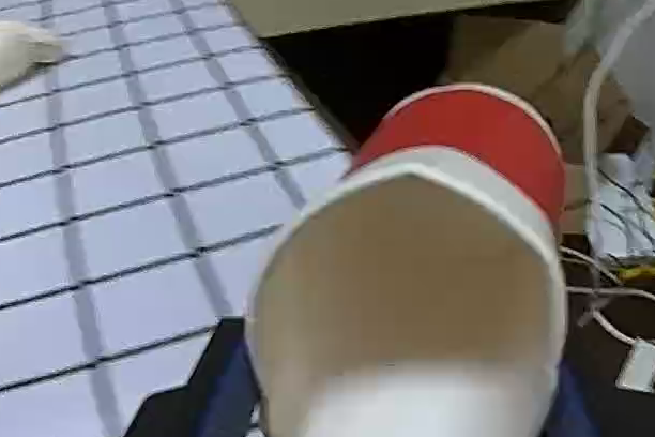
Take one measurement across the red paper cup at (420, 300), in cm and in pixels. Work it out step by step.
Real size ≈ 5.3 cm
Edge pixels: (250, 300), (566, 300)
Size in the image = 566 − 250 = 316 px
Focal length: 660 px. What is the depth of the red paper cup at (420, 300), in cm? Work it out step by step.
Distance from the camera = focal length × real size ÷ size in the image = 660 × 5.3 ÷ 316 = 11.1 cm
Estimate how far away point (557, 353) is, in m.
0.104
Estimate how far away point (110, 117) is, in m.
0.308
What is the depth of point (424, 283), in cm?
11.1
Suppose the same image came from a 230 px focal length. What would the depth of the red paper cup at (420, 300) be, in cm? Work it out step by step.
Distance from the camera = focal length × real size ÷ size in the image = 230 × 5.3 ÷ 316 = 3.9 cm
